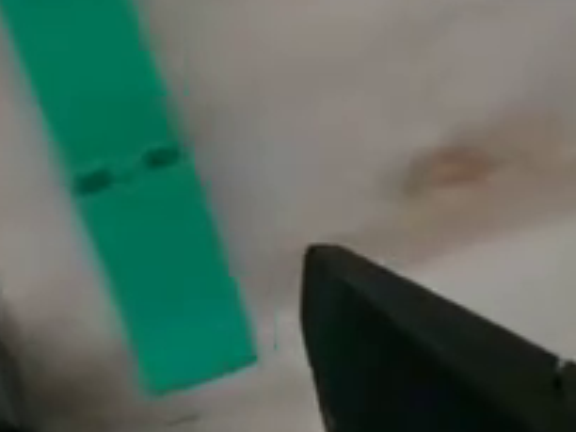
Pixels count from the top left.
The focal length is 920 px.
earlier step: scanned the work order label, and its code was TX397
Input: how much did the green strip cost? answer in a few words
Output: can't tell from the photo
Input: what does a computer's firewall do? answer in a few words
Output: filters network traffic
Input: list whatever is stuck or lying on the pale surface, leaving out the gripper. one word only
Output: tape
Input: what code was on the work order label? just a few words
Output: it was TX397
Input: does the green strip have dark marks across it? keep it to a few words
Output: yes, it does
Input: Between the flat green bar at (x=114, y=142) and the point at (x=4, y=125), what's the distance?
Output: 0.016 metres.
